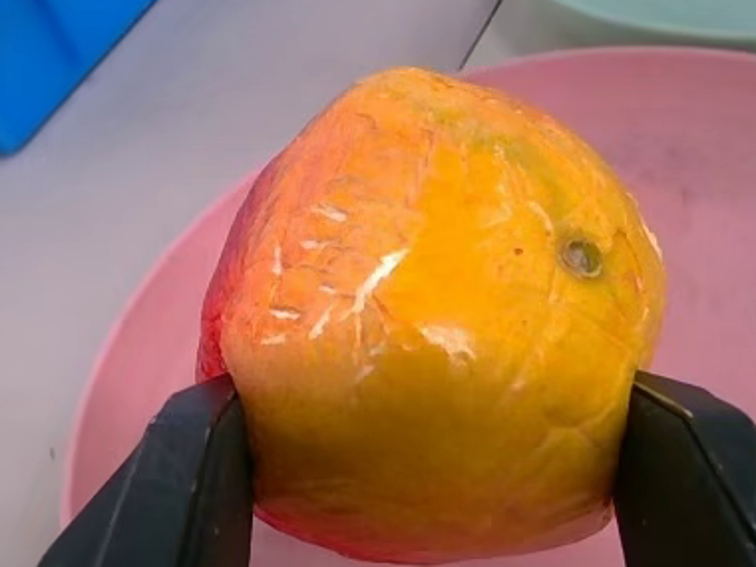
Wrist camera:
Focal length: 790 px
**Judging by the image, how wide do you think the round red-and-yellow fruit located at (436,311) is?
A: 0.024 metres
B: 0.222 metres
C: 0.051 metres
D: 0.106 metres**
C

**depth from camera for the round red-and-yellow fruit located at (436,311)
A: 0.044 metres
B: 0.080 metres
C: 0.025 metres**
B

